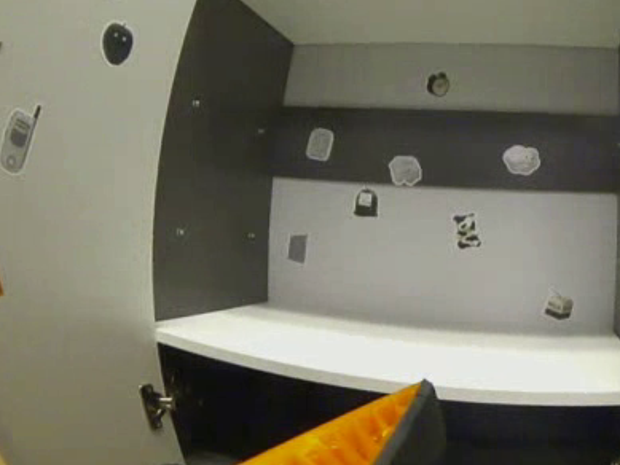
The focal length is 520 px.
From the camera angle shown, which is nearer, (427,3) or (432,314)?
(427,3)

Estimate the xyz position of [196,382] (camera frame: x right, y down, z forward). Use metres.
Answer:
(-0.162, 0.213, 0.614)

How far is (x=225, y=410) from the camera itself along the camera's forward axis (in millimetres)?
667

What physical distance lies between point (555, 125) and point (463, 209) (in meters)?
0.183

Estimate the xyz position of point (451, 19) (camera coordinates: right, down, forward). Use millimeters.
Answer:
(167, -309, 579)

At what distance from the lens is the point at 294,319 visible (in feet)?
2.174

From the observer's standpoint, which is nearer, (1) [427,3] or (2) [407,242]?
(1) [427,3]

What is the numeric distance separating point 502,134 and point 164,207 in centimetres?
45.1

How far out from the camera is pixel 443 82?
66.8 cm

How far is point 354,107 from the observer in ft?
2.384

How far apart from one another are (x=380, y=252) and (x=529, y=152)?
10.36 inches

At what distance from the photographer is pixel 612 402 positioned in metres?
0.331

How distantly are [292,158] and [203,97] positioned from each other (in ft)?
0.699

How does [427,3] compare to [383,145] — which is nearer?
[427,3]

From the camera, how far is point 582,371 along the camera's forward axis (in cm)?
39.3

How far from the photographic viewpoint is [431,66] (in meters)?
0.676

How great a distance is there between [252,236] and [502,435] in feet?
1.527

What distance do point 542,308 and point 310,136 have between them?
17.15 inches

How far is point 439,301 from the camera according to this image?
0.679 metres

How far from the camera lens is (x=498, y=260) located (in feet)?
2.106

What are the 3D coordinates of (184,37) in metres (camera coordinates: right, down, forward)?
(-0.162, -0.228, 0.530)
